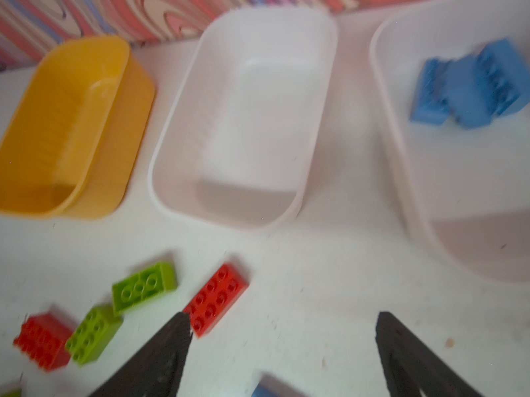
Q1. Looking at this image, which object is closer to the gripper's fingertips: the red lego at (225,286) or the blue lego at (515,83)?
A1. red lego

Q2. If a person nudged the lime green lego at (91,338) into line with the gripper, toward which side of the image would they nudge it?
A2. right

Q3. Which way in the image, up or down, should the robot move the blue lego at (515,83) to put it at the lime green lego at (91,338)?
A3. down

